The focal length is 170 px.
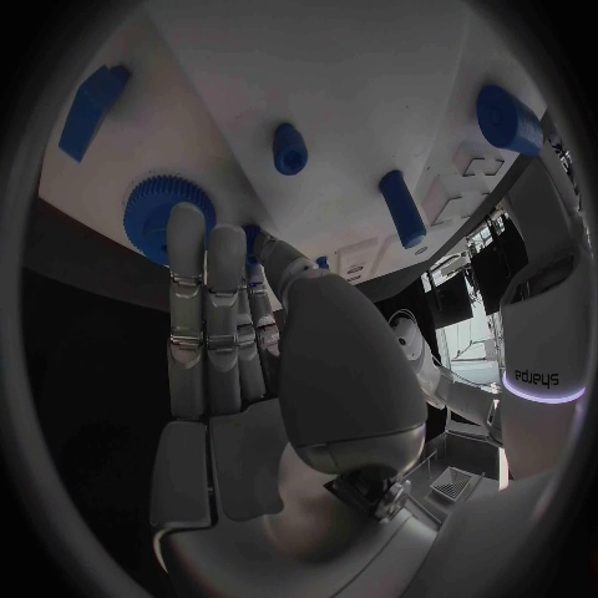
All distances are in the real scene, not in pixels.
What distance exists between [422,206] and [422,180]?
3.9 cm

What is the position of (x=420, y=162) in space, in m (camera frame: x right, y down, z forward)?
(0.078, -0.068, 0.074)

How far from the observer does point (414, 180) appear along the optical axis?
0.285 ft

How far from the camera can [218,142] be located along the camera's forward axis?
0.062 m

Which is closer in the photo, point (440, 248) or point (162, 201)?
point (162, 201)

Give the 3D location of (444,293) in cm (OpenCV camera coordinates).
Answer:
(143.8, -3.4, 122.8)

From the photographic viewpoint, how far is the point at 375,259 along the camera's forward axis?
0.773 feet

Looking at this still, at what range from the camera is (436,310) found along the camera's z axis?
4.196 ft

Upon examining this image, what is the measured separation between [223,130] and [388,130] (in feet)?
0.241

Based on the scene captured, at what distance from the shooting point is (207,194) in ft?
0.279

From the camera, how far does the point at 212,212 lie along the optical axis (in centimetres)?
9.2

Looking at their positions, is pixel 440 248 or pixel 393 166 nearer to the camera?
pixel 393 166

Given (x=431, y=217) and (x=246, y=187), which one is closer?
(x=246, y=187)

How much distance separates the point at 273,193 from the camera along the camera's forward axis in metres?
0.083

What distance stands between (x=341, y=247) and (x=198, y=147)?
16.2 cm

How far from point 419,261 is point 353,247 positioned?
220 millimetres

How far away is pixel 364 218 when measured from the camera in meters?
0.120

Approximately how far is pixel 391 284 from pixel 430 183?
0.389 meters

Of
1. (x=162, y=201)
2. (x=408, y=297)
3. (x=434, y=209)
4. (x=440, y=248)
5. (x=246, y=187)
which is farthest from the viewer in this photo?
(x=408, y=297)

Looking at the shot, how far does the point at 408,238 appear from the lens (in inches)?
3.05

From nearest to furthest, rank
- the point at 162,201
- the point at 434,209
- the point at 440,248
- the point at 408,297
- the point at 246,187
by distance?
the point at 162,201
the point at 246,187
the point at 434,209
the point at 440,248
the point at 408,297

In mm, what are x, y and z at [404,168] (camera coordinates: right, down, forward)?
(67, -64, 78)

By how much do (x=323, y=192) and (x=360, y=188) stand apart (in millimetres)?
25
